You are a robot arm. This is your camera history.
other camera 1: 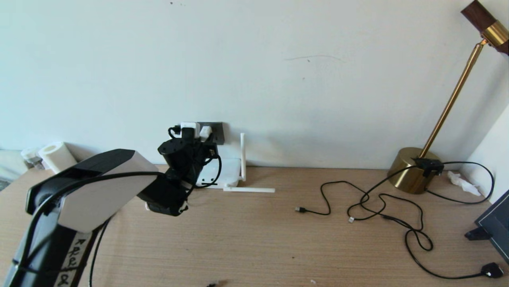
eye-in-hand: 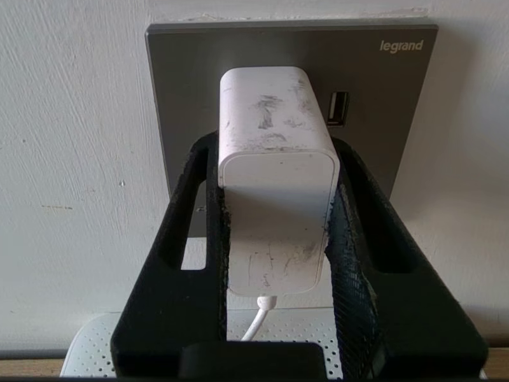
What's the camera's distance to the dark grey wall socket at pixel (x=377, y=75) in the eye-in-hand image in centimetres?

approx. 13.7 cm

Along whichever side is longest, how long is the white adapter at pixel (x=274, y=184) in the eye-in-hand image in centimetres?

approx. 7.2 cm

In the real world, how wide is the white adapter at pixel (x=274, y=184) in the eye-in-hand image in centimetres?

approx. 3.0 cm

